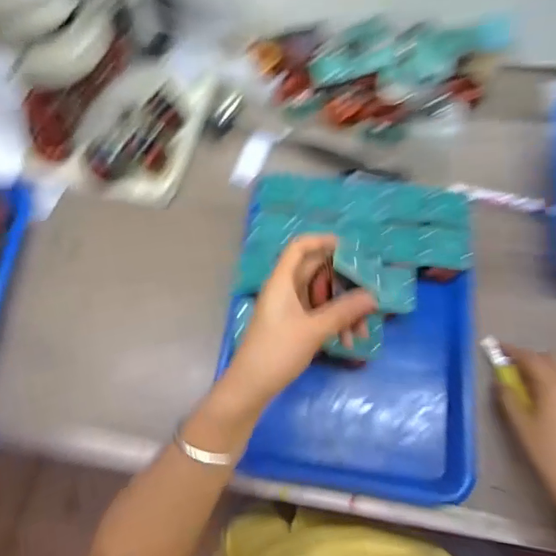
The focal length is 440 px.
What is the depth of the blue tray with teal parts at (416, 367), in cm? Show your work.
Edge pixels: (348, 177), (348, 492)
True span ≈ 32.7 cm
Span in pixels = 492 - 177 = 315 px
Distance from the camera = focal length * true span / span in pixels = 440 * 32.7 / 315 = 45.7 cm
